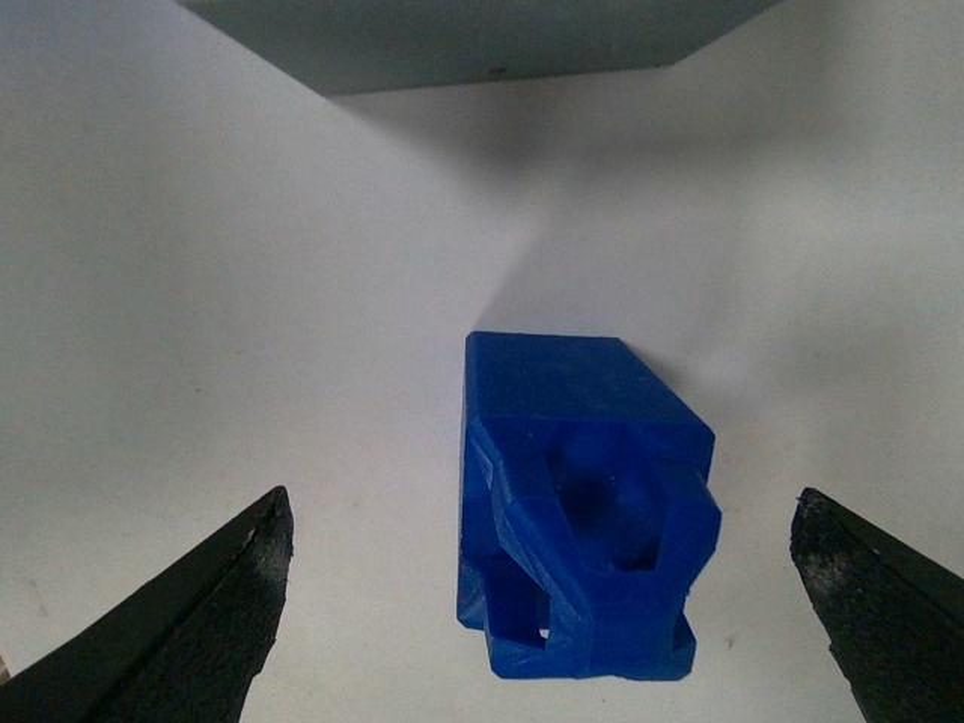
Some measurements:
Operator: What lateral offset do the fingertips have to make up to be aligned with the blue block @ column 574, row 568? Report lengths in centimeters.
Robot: right by 0.6cm
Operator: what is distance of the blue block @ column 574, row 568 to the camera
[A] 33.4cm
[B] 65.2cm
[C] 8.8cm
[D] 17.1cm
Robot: [C]
